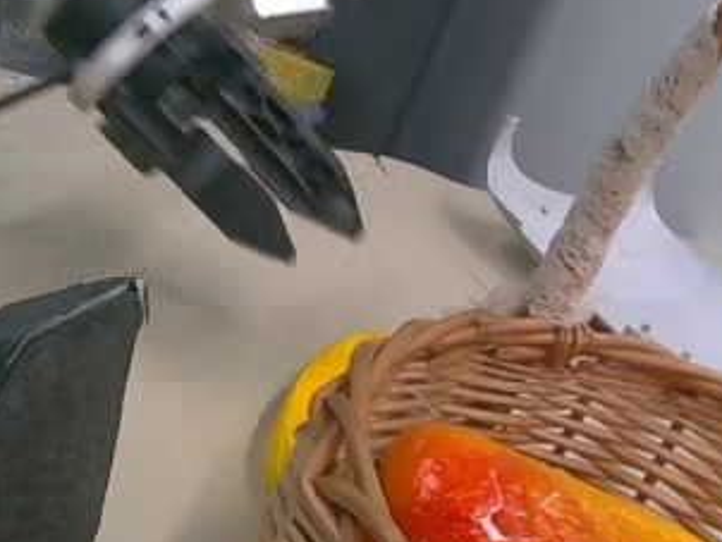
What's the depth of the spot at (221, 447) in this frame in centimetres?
36.7 centimeters

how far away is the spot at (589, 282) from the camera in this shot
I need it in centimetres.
30.1 centimeters

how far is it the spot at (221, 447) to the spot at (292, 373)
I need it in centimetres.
6.4 centimeters

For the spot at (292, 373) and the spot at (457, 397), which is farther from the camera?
the spot at (292, 373)

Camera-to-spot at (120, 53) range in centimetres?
32.2 centimeters

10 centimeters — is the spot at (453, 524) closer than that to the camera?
no

